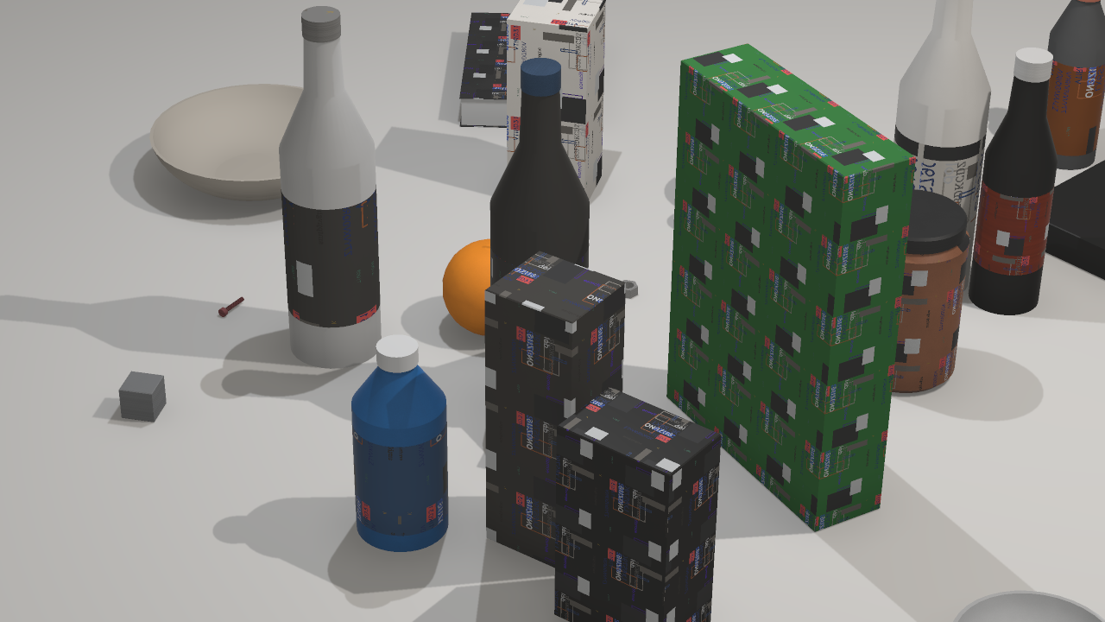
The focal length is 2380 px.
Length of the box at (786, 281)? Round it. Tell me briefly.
The overall length of the box at (786, 281) works out to 0.3 meters.

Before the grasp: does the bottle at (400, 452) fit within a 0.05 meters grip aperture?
No

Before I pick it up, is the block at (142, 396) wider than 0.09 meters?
No

